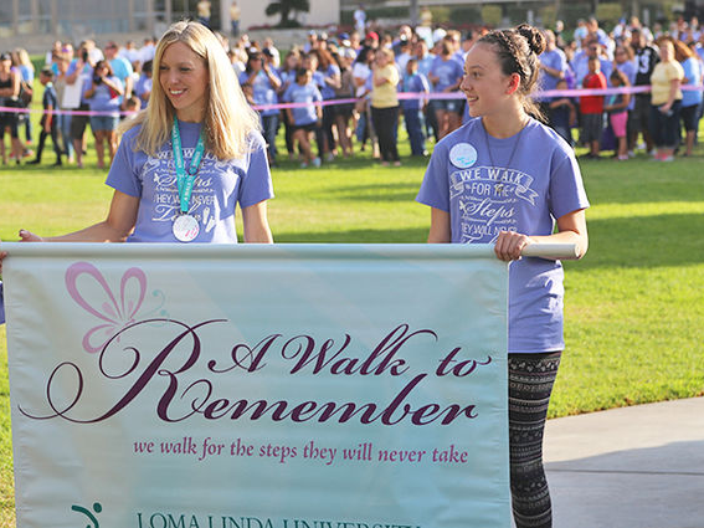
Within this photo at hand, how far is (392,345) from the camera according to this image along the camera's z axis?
3356 mm

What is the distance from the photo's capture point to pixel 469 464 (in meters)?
3.38

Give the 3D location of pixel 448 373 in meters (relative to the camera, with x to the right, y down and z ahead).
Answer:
(0.27, 0.30, 3.36)

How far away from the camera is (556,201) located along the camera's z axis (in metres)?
3.89

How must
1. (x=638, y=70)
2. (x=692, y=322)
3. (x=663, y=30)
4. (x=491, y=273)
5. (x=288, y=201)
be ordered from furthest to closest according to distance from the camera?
(x=663, y=30) > (x=638, y=70) > (x=288, y=201) > (x=692, y=322) > (x=491, y=273)

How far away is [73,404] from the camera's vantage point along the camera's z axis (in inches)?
138

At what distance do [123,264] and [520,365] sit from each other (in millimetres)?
1268

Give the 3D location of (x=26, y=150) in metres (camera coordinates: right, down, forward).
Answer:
(-6.36, -2.21, 23.66)

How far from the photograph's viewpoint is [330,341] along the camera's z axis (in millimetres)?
3376

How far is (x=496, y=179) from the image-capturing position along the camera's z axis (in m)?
3.88

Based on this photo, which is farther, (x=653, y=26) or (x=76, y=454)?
(x=653, y=26)

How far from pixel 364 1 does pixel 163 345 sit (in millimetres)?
71267

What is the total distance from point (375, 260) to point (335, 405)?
421 mm

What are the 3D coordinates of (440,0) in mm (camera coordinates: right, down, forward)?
(5045, -15071, 69654)

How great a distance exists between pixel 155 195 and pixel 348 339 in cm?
114

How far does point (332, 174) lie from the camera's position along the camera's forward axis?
65.5 ft

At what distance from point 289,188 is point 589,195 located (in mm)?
4525

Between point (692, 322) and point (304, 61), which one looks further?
point (304, 61)

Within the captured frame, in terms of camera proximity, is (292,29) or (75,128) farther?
(292,29)

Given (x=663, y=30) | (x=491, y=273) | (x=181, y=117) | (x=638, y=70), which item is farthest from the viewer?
(x=663, y=30)

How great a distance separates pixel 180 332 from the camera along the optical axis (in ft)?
11.3

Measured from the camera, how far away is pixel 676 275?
10845 mm

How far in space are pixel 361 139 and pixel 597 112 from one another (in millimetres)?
5333
